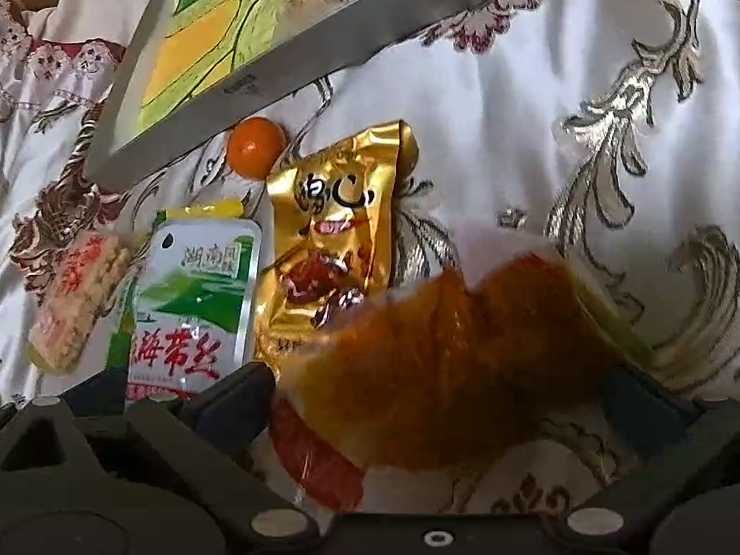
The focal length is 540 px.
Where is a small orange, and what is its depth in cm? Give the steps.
Pixel: (256, 148)
Edge pixels: (237, 175), (270, 119)
Span in the image = √((270 − 237)² + (175 − 119)²) = 65 px
Actual span ≈ 3.5 cm
Depth = focal length × actual span / span in the image = 540 × 3.5 / 65 = 29.1 cm
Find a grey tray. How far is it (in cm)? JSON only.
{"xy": [317, 44], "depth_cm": 26.0}
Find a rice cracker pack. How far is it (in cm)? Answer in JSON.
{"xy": [73, 303], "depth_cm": 28.7}
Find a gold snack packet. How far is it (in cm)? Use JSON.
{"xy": [339, 238], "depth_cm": 19.9}
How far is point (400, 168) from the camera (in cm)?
20.6
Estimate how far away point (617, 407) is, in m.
0.119
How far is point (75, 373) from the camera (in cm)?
27.2
